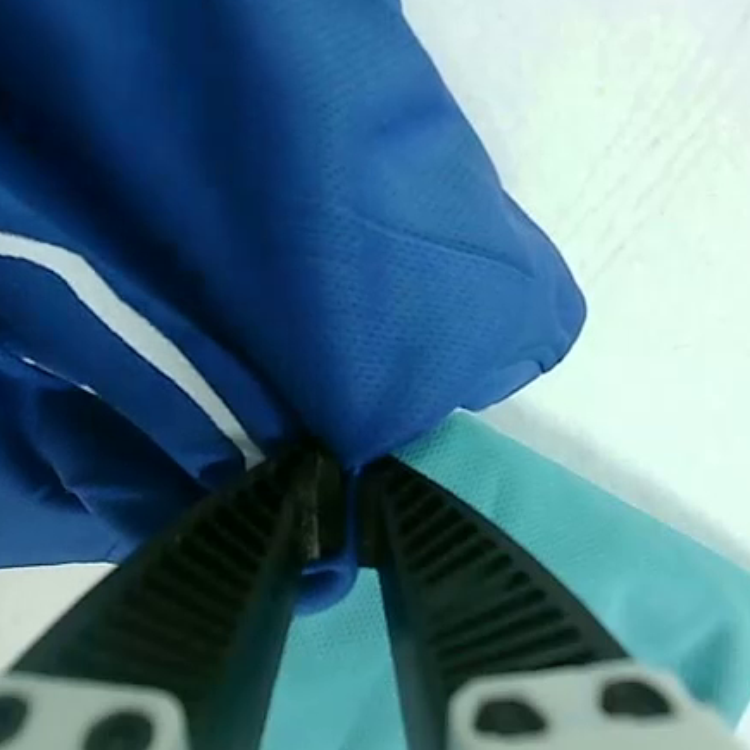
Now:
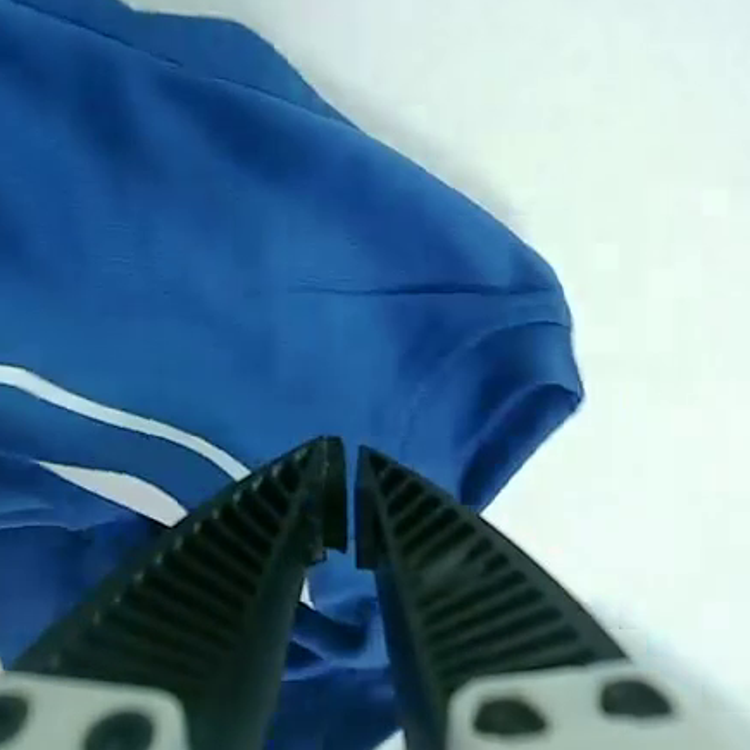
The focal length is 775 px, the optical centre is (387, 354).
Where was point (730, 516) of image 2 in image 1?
[582, 241]
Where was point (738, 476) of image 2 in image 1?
[589, 194]
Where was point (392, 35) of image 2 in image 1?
out of view
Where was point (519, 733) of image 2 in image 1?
on the gripper
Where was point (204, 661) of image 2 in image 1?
on the gripper
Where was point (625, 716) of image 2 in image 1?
on the gripper
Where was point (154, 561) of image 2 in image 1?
on the gripper
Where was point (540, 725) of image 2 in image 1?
on the gripper
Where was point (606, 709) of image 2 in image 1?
on the gripper
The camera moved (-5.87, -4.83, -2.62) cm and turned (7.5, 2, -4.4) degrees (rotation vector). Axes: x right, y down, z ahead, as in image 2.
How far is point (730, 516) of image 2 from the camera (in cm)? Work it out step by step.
Match in image 1: (582, 241)
Lens distortion: small
Without the rotation = (582, 241) rotated by (-7.5, -2, 4.4) degrees = (556, 358)
Parallax in x = 556 - 730 = -174 px
Pixels from centre = 556 - 387 = 169 px
Depth = (focal length × move right - pixels from centre × move ahead) / parallax = (775 × (-5.87) - 169 × (-2.62)) / (-174) = (-4549.25 - (-442.78)) / (-174) = -4106.47 / (-174) = 23.6 cm
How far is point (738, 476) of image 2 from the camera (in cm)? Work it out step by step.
Match in image 1: (589, 194)
Lens distortion: small
Without the rotation = (589, 194) rotated by (-7.5, -2, 4.4) degrees = (565, 313)
Parallax in x = 565 - 738 = -173 px
Pixels from centre = 565 - 387 = 178 px
Depth = (focal length × move right - pixels from centre × move ahead) / parallax = (775 × (-5.87) - 178 × (-2.62)) / (-173) = (-4549.25 - (-466.36)) / (-173) = -4082.89 / (-173) = 23.6 cm
